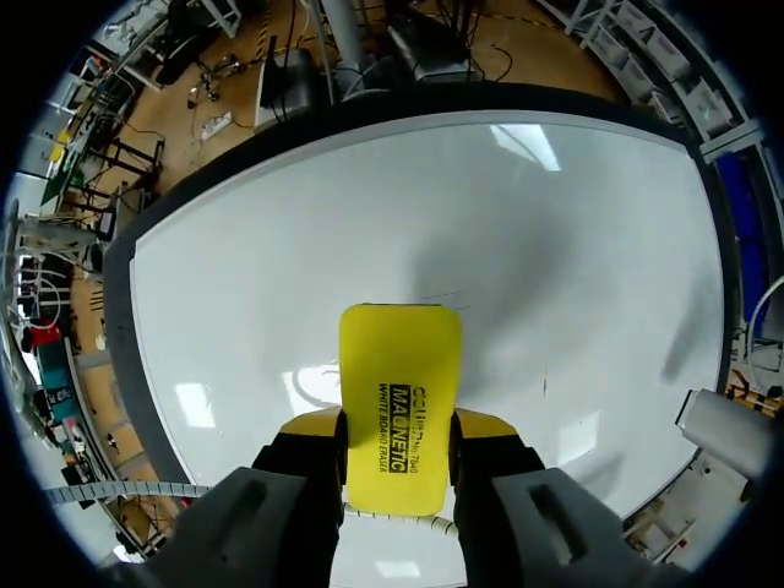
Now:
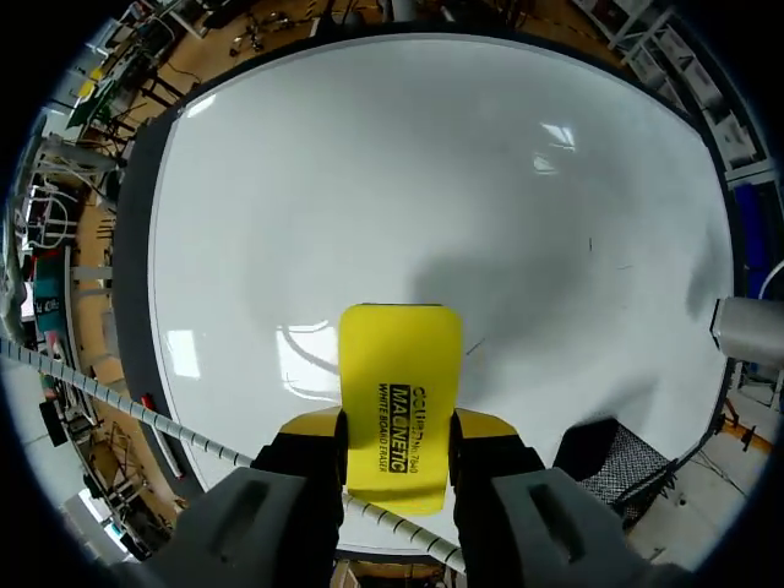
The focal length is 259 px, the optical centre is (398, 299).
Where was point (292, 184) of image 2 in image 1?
[254, 372]
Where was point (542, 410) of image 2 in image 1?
hidden
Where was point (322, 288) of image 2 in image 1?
hidden
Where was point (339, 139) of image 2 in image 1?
[281, 325]
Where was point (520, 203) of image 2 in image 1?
[466, 373]
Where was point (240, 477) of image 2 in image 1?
on the gripper
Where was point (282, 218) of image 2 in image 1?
[257, 402]
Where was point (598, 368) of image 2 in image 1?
hidden
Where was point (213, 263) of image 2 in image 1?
[215, 426]
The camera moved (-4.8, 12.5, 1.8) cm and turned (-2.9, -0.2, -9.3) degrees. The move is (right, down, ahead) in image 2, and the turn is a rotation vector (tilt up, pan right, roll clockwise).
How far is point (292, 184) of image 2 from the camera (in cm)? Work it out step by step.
In image 1: (254, 372)
Lens distortion: too large to triangulate
Depth by eye: about 18.0 cm
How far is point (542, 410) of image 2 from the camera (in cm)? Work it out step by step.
In image 1: hidden, so can't triangulate
Depth by eye: about 17.6 cm
